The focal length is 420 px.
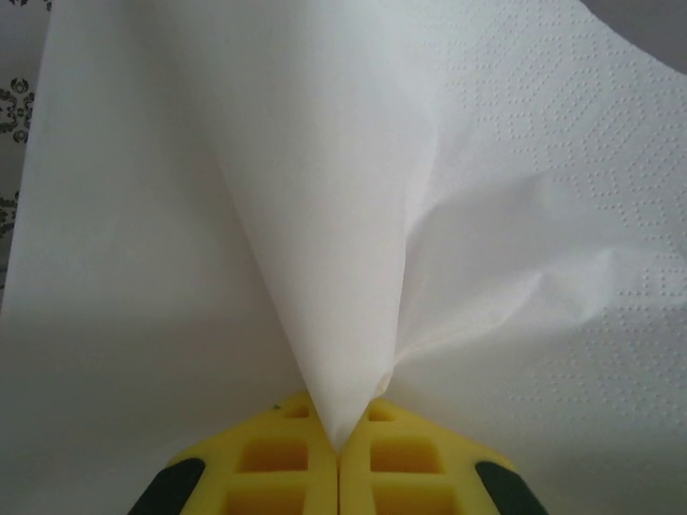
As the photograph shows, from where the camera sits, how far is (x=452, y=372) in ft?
0.337

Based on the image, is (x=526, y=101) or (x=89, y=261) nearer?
(x=526, y=101)

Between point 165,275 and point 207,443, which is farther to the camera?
point 165,275

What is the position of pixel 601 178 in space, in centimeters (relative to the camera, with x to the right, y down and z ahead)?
(6.7, -2.1, 10.5)

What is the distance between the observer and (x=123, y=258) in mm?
137

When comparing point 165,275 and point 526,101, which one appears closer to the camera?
point 526,101

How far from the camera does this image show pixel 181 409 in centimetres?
12.0

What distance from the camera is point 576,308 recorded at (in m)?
0.101

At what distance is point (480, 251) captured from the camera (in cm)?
10.7

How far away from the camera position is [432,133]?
4.48 inches

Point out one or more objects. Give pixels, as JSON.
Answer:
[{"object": "large white napkin", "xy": [323, 216]}]

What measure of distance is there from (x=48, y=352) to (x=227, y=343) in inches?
2.24

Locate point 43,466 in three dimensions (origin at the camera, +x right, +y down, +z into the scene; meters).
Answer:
(-0.084, 0.059, 0.120)

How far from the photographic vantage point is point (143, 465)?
11.8cm

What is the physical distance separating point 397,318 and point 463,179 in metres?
0.040

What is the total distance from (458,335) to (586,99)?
6.9 cm

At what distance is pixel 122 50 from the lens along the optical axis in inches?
6.02

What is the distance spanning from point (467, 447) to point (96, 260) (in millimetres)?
124
